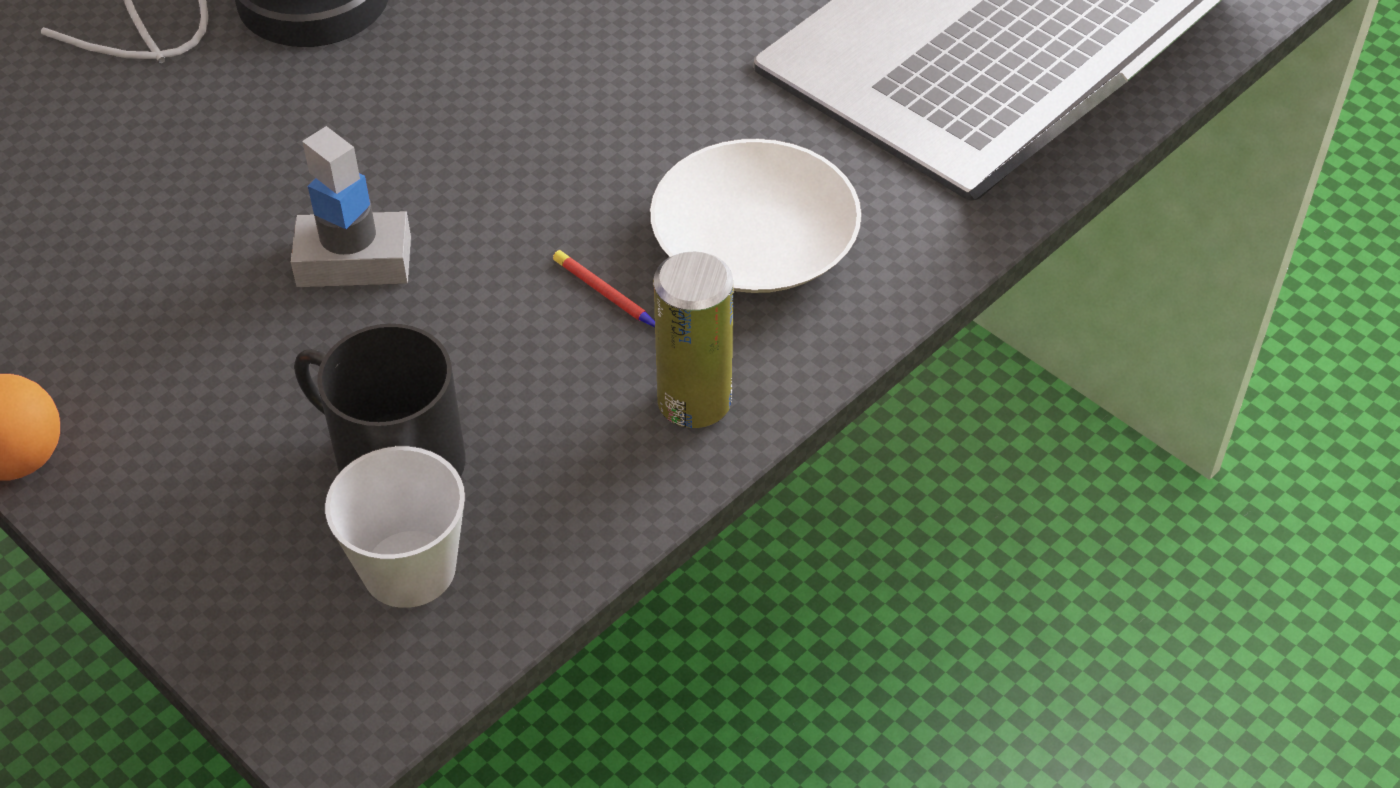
**Which lies at the greater depth: the laptop at pixel [969, 73] or the spot at pixel [496, 778]?**
The spot at pixel [496, 778]

**What's the distance to the pen at pixel [603, 288] from the camera position? [feet] A rough figure will do.**
5 ft

**distance from camera to the cube at pixel [340, 202]? [feet] A rough figure will do.**
5 ft

**how far away is the spot at pixel [704, 405] from the camera in this shot
[feet] A rough figure will do.**
4 ft

**Let me know the depth of the block at pixel [331, 160]. [feet] A rough figure will do.**
5 ft

**Please report the distance between the lens and the spot at pixel [439, 261]. [feet] A rough figure will do.**
5 ft

**Which sits further from the lens, the spot at pixel [744, 278] or the spot at pixel [1121, 213]?**
The spot at pixel [1121, 213]

